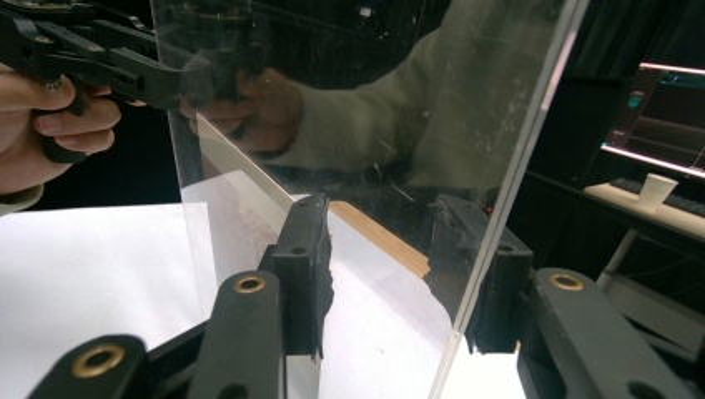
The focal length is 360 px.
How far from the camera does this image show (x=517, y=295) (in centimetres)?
7.8

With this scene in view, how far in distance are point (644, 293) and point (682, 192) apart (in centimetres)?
42.1

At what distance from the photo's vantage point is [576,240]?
1.677 meters

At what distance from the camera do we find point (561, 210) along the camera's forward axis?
1.650 meters

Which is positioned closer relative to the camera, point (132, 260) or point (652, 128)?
point (132, 260)

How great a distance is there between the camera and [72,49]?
0.651 ft

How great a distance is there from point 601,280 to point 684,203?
1.433 feet

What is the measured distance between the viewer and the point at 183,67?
19.3 cm

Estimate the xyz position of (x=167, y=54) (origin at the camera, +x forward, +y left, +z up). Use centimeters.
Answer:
(20.3, 10.4, 8.3)

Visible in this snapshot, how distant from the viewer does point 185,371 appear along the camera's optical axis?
2.45 inches

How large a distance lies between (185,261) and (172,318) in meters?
0.104

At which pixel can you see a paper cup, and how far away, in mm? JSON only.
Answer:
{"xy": [659, 190], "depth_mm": 1073}

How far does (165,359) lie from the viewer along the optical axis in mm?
61

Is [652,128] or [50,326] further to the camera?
[652,128]

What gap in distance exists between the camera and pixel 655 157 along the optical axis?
1.379 m

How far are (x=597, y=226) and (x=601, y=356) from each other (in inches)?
75.21

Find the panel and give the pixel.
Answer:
[358, 117]

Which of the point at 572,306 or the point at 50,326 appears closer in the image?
the point at 572,306

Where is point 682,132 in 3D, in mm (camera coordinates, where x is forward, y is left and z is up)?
(1323, -1224, 253)
